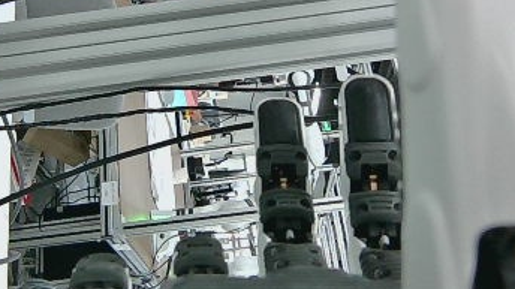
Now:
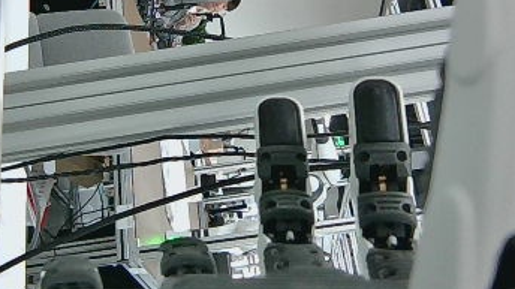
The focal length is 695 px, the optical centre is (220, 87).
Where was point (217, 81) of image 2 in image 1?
[197, 35]
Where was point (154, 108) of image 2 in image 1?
[136, 60]
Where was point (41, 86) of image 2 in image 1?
[25, 37]
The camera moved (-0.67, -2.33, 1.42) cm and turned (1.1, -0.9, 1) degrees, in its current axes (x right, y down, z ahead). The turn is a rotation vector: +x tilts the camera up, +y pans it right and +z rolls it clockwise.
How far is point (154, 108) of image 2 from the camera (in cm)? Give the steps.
Match in image 1: (136, 60)
Lens distortion: small
Without the rotation = (136, 60) rotated by (-1.1, 0.9, -1) degrees = (147, 75)
Parallax in y = 75 - 108 = -33 px
Pixels from centre = 75 - 87 = -12 px
Depth = (focal length * move down - pixels from centre * move ahead) / parallax = (695 * (-2.33) - (-12) * 1.42) / (-33) = (-1619.35 - (-17.04)) / (-33) = -1602.31 / (-33) = 48.6 cm
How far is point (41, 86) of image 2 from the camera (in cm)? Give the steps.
Match in image 1: (25, 37)
Lens distortion: small
Without the rotation = (25, 37) rotated by (-1.1, 0.9, -1) degrees = (36, 54)
Parallax in y = 54 - 86 = -32 px
Pixels from centre = 54 - 87 = -33 px
Depth = (focal length * move down - pixels from centre * move ahead) / parallax = (695 * (-2.33) - (-33) * 1.42) / (-32) = (-1619.35 - (-46.86)) / (-32) = -1572.49 / (-32) = 49.1 cm
